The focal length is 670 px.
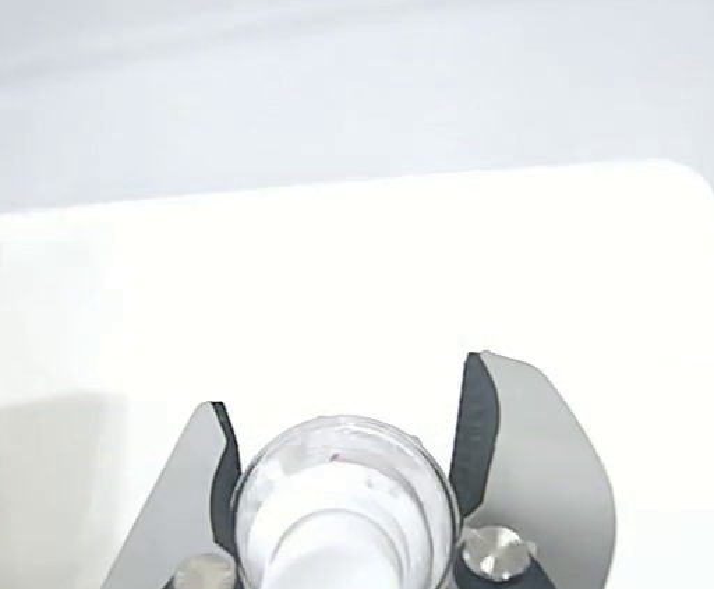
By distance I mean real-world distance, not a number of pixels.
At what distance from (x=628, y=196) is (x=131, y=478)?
31.5cm

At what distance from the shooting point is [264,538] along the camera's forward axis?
93 millimetres

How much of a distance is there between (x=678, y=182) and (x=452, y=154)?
87.2cm

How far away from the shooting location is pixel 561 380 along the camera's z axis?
34.2 centimetres

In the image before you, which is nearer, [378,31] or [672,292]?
[672,292]

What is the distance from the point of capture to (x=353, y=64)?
138.9cm

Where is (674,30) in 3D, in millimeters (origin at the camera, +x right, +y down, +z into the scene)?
(619, -509, 1341)

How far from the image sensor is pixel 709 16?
1.347m

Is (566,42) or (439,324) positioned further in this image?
(566,42)

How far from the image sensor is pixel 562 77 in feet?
4.290

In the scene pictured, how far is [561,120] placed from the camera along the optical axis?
1.257 metres

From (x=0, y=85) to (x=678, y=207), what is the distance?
149.9cm

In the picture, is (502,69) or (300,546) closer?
(300,546)

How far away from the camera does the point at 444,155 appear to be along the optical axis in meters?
1.247

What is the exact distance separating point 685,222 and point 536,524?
0.335m

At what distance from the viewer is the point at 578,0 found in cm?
140.9

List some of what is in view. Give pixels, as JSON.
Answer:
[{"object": "clear white-capped bottle", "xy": [345, 553]}]

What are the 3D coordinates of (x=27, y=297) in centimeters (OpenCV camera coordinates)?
(-19.9, 0.5, 41.3)
